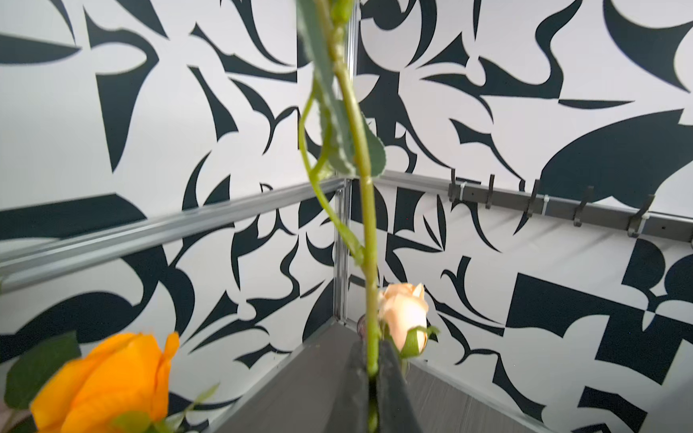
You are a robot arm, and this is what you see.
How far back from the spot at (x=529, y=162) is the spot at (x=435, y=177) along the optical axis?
12.1 cm
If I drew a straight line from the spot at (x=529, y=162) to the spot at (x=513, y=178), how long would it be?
4.1 cm
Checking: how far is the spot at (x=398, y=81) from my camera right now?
62.9 cm
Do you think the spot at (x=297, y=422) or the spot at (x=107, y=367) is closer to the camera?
The spot at (x=107, y=367)
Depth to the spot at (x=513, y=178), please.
52.6 cm
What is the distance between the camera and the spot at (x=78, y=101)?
34.5 cm
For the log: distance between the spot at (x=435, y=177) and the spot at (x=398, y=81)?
23.7 cm
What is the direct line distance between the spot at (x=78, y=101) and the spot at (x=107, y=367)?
32.6 cm
